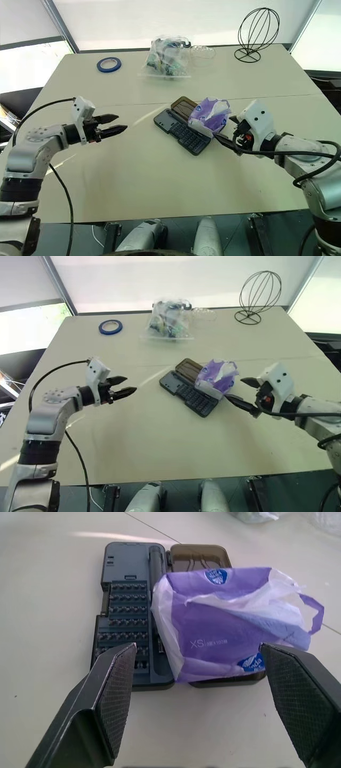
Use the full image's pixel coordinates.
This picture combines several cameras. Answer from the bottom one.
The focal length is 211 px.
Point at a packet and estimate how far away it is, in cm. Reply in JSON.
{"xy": [229, 624], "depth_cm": 15.1}
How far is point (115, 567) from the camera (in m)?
0.257
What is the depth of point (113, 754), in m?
0.067
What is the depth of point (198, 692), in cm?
19.0
